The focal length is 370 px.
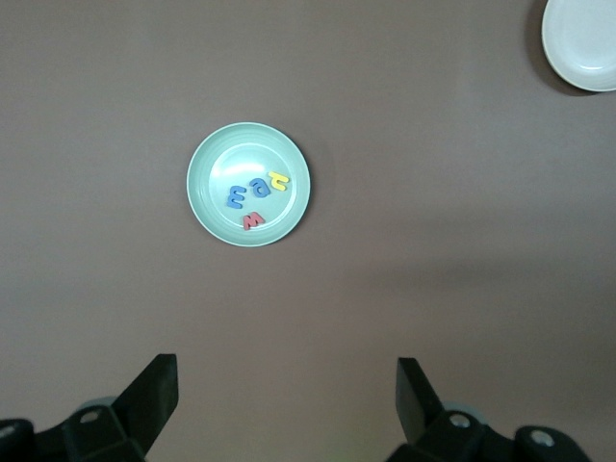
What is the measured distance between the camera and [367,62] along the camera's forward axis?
0.596 meters

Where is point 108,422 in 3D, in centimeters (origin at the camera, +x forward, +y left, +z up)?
(10.3, 5.6, -5.2)

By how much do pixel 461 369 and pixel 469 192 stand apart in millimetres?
317

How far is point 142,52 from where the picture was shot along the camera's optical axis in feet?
1.962

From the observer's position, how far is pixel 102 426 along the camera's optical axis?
0.100 meters

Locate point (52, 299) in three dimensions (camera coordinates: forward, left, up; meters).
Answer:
(0.660, 0.462, -0.116)

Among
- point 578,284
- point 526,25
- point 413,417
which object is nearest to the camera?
point 413,417

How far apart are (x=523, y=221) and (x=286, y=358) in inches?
18.68

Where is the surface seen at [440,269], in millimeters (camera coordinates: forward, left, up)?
(643, -223, -60)

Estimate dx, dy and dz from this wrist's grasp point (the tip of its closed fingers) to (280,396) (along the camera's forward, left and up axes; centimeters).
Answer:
(51.6, 4.5, -23.2)

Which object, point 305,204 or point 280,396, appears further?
point 280,396

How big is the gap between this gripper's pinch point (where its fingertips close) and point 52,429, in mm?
86

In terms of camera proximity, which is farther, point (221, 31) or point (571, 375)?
point (571, 375)

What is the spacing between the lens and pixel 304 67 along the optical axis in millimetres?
598

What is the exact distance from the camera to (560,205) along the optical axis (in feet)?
2.049

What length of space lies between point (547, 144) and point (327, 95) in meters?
0.371

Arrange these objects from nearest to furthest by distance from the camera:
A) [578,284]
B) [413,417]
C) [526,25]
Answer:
[413,417]
[526,25]
[578,284]

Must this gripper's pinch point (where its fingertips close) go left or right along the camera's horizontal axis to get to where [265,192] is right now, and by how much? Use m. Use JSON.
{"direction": "left", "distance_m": 0.066}

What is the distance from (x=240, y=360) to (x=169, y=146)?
1.286 ft

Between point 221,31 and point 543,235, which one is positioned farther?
point 543,235

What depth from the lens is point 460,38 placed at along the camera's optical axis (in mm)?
589

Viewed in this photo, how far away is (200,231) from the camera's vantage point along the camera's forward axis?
25.14 inches

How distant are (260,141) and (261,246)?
0.580 ft

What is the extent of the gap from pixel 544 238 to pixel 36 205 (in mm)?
874

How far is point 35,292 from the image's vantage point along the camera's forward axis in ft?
2.160

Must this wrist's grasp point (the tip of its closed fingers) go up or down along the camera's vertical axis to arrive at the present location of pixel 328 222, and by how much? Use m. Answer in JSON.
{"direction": "up", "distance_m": 0.083}

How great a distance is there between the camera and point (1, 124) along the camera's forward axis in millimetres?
618
